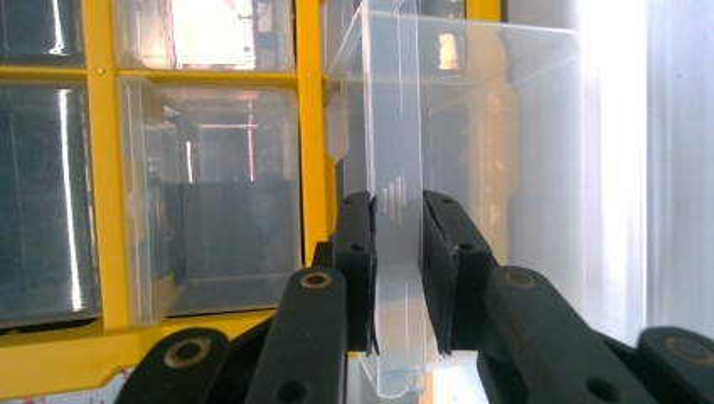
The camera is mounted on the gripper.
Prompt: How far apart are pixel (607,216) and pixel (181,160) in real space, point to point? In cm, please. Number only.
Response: 19.6

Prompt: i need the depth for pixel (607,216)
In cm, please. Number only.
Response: 15.1

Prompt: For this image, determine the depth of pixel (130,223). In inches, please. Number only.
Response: 6.6

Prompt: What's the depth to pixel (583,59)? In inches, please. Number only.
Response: 6.2

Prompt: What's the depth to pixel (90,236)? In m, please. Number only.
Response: 0.178

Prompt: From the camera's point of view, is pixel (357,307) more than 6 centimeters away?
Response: yes

